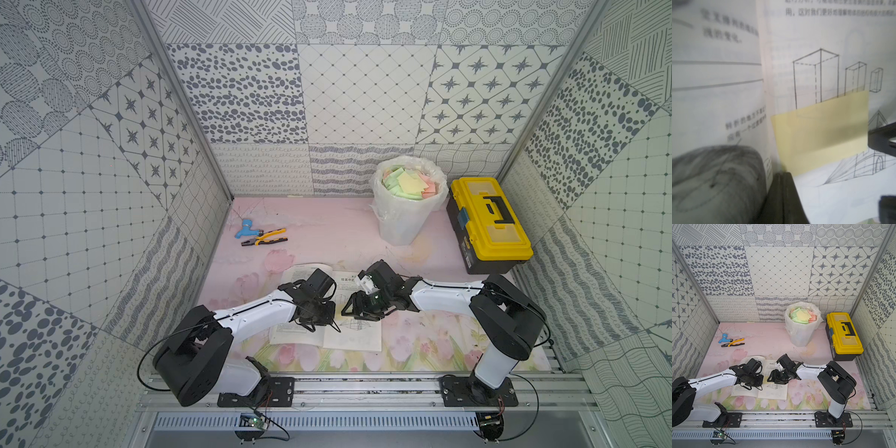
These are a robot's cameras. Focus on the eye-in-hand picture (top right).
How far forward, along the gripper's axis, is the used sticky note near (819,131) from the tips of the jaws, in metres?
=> 0.018 metres
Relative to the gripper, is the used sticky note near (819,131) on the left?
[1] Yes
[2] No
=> 2
